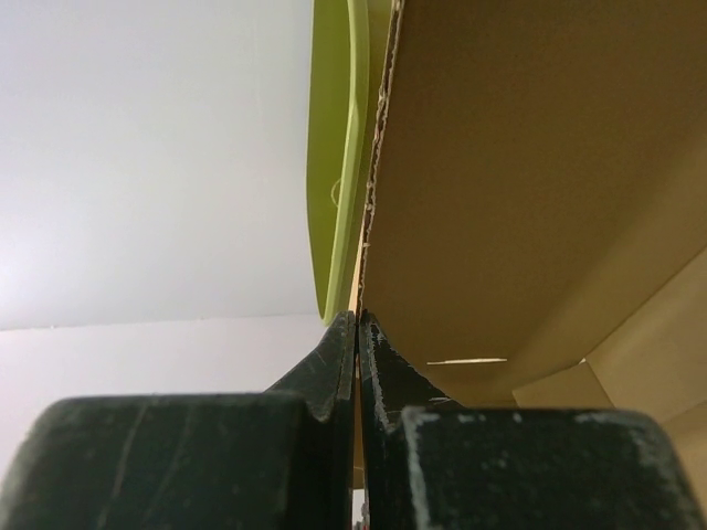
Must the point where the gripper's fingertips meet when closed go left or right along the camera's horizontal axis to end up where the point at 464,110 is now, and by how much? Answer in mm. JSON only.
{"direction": "right", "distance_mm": 35}

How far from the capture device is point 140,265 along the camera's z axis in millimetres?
807

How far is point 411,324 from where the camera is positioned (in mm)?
231

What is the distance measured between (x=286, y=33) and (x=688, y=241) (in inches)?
19.10

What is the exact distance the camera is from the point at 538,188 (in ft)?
0.569

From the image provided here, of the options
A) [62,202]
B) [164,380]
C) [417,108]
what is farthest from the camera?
[164,380]

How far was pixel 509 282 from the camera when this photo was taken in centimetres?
21.7

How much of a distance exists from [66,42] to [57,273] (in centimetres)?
45.4

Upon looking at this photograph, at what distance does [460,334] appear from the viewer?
247 mm

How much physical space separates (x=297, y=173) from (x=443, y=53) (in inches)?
23.22

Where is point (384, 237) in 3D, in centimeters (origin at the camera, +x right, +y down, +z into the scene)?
(0.9, -1.4, 18.1)

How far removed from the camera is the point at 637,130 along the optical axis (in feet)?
0.525

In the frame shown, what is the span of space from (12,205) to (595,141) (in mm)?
799

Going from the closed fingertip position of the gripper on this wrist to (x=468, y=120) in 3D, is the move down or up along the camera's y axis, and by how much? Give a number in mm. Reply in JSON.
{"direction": "up", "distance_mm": 69}

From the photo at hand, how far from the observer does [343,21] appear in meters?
0.493

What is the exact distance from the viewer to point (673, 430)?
0.834 ft

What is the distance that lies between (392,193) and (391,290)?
0.058m

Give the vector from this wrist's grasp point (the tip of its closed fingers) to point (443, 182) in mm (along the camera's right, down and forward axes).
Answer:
(32, -52, 15)

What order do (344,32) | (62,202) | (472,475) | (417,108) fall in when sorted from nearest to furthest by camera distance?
(472,475) → (417,108) → (344,32) → (62,202)

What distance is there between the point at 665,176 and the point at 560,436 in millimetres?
194

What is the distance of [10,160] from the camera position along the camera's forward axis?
596mm

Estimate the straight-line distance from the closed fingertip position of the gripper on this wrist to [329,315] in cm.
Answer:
33.2

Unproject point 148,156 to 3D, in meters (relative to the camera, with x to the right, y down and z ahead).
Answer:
(-0.311, -0.168, 0.628)

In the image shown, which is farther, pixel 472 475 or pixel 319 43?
pixel 319 43

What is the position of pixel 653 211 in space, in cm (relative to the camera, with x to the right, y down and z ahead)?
(13.3, -2.8, 19.6)

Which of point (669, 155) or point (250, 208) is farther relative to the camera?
point (250, 208)

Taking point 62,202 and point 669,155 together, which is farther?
point 62,202
